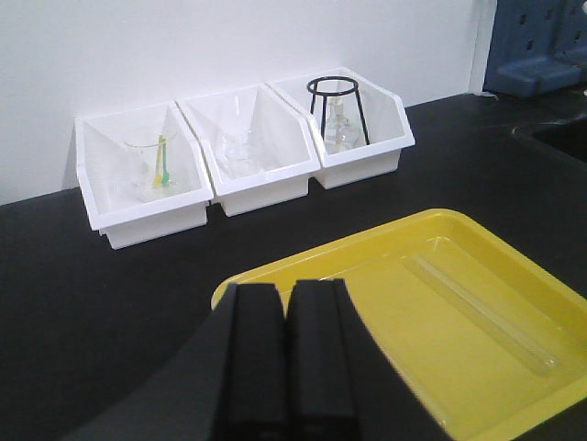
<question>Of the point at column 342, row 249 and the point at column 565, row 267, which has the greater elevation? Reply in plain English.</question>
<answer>It's the point at column 342, row 249.</answer>
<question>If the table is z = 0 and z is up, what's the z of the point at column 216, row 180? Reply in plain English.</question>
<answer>Its height is 7.2 cm.</answer>
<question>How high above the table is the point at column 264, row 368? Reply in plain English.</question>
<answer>Its height is 29.9 cm.</answer>
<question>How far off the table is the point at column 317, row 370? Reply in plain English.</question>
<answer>It's 30.1 cm up.</answer>
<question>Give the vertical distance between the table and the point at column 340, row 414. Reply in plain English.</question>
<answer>It's 30.5 cm up.</answer>
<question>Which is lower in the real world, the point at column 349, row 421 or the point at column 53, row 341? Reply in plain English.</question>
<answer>The point at column 53, row 341 is lower.</answer>
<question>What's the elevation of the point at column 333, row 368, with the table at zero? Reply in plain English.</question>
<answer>It's 30.0 cm up.</answer>
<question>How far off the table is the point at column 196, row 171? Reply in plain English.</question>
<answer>Its height is 8.2 cm.</answer>
